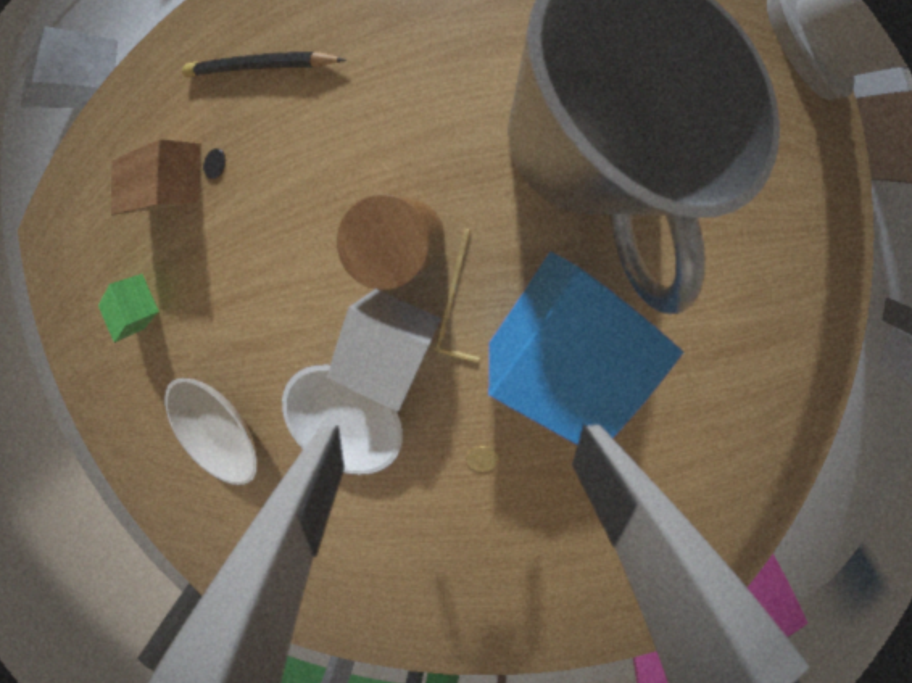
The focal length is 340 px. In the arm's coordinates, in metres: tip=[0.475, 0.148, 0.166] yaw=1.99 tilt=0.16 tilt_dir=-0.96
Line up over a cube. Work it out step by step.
Cube: at (382, 347)
Where the gripper would land: (475, 344)
Gap right in the image ≈ -0.039 m
Gap up in the image ≈ 0.011 m
Image right, in the arm's axes = (cos(yaw), sin(yaw)) = (cos(1.99), sin(1.99)) = (-0.407, 0.913)
Image up, in the arm's axes = (-sin(yaw), cos(yaw)) = (-0.913, -0.407)
Move = gap right · image right + gap up · image up = -0.039 · (-0.407, 0.913) + 0.011 · (-0.913, -0.407) = (0.006, -0.040) m
New position = tip + move = (0.475, 0.148) + (0.006, -0.040) = (0.481, 0.108) m
Distance to move = √(0.006² + (-0.040)²) = 0.040 m
Lined up before moving (within 0.02 m)? 0.040 ≥ 0.02, so no
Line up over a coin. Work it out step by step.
Coin: at (482, 458)
Where the gripper would land: (475, 344)
Gap right in the image ≈ 0.010 m
Gap up in the image ≈ -0.076 m
Image right, in the arm's axes = (cos(yaw), sin(yaw)) = (cos(1.99), sin(1.99)) = (-0.407, 0.913)
Image up, in the arm's axes = (-sin(yaw), cos(yaw)) = (-0.913, -0.407)
Move = gap right · image right + gap up · image up = 0.010 · (-0.407, 0.913) + (-0.076) · (-0.913, -0.407) = (0.065, 0.040) m
New position = tip + move = (0.475, 0.148) + (0.065, 0.040) = (0.540, 0.188) m
Distance to move = √(0.065² + 0.040²) = 0.076 m
Lined up before moving (within 0.02 m)? 0.076 ≥ 0.02, so no
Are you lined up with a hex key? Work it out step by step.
Hex key: at (450, 302)
Where the gripper would land: (475, 344)
Gap right in the image ≈ -0.014 m
Gap up in the image ≈ 0.024 m
Image right, in the arm's axes = (cos(yaw), sin(yaw)) = (cos(1.99), sin(1.99)) = (-0.407, 0.913)
Image up, in the arm's axes = (-sin(yaw), cos(yaw)) = (-0.913, -0.407)
Move = gap right · image right + gap up · image up = -0.014 · (-0.407, 0.913) + 0.024 · (-0.913, -0.407) = (-0.016, -0.023) m
New position = tip + move = (0.475, 0.148) + (-0.016, -0.023) = (0.459, 0.125) m
Distance to move = √((-0.016)² + (-0.023)²) = 0.028 m
Lined up (within 0.02 m)? 0.028 ≥ 0.02, so no
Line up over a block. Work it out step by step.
Block: at (576, 353)
Where the gripper would land: (475, 344)
Gap right in the image ≈ 0.037 m
Gap up in the image ≈ 0.022 m, ignoring height (the point only appears below the landing spot because of the viewpoint)
Image right, in the arm's axes = (cos(yaw), sin(yaw)) = (cos(1.99), sin(1.99)) = (-0.407, 0.913)
Image up, in the arm's axes = (-sin(yaw), cos(yaw)) = (-0.913, -0.407)
Move = gap right · image right + gap up · image up = 0.037 · (-0.407, 0.913) + 0.022 · (-0.913, -0.407) = (-0.035, 0.025) m
New position = tip + move = (0.475, 0.148) + (-0.035, 0.025) = (0.440, 0.173) m
Distance to move = √((-0.035)² + 0.025²) = 0.043 m
Lined up before moving (within 0.02 m)? 0.043 ≥ 0.02, so no
